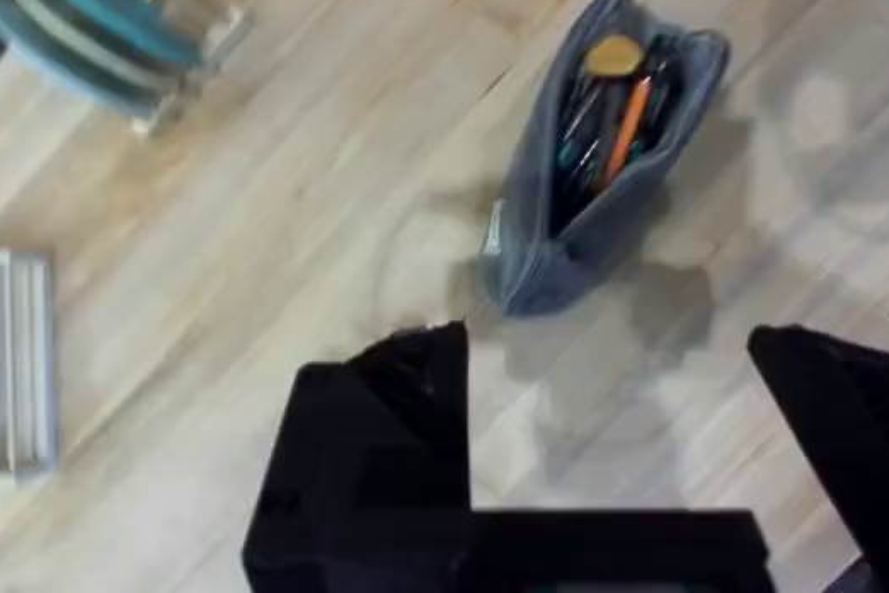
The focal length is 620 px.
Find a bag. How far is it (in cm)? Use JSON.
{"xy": [569, 236], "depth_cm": 39.0}
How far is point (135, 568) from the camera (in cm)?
51.2
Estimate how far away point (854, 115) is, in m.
0.459
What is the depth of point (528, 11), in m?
0.474
